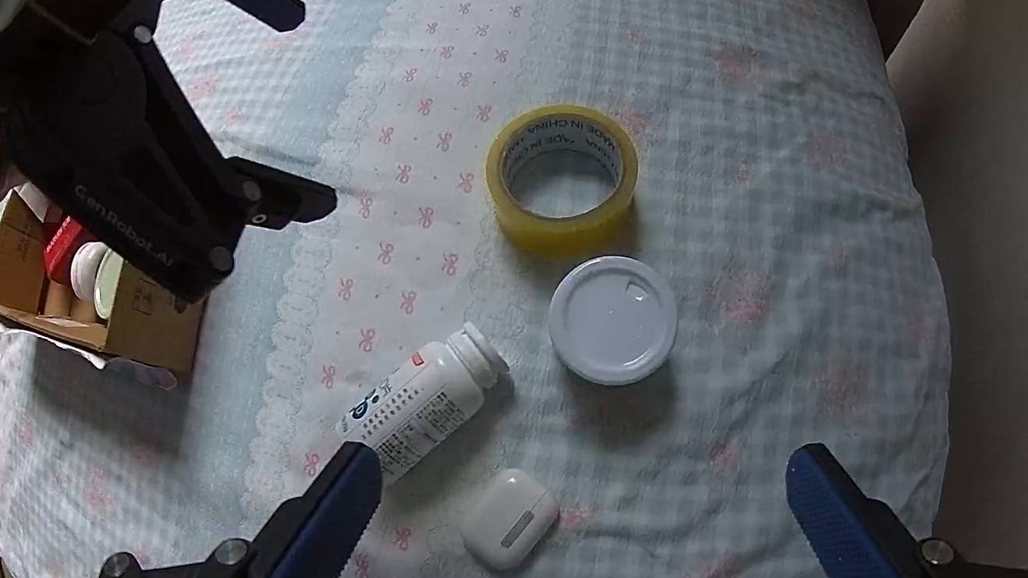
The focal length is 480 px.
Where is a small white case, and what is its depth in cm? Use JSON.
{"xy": [517, 508], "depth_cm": 25.5}
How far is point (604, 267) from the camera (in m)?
0.255
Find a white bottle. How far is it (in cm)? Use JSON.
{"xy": [434, 392], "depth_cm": 24.6}
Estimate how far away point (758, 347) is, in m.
0.295
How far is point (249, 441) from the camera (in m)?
0.268
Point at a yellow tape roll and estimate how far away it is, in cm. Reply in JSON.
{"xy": [551, 129], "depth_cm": 30.7}
